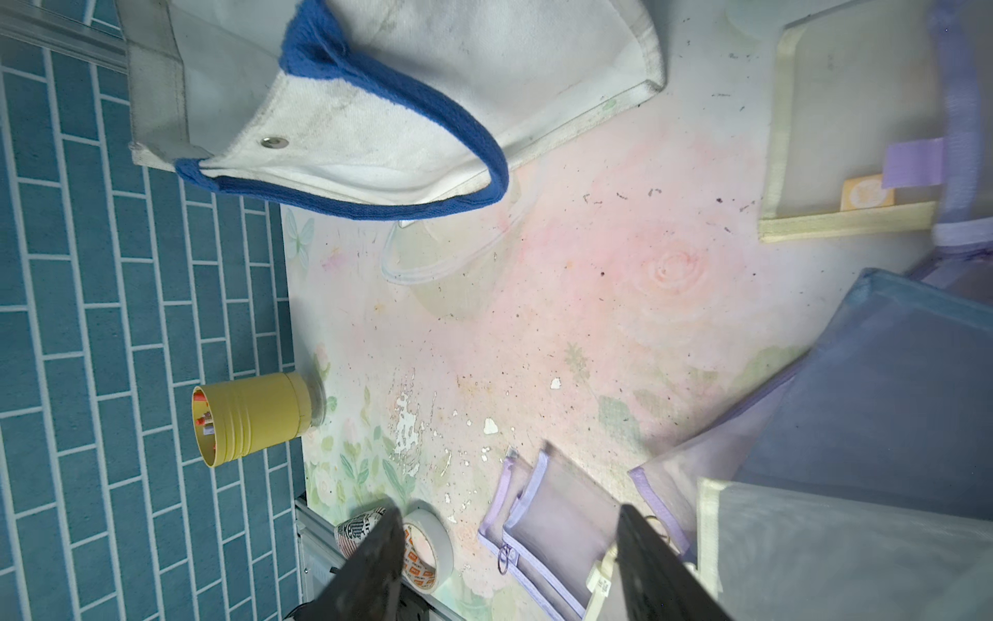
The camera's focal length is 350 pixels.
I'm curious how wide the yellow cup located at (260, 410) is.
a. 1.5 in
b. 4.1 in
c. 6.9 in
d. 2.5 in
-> b.
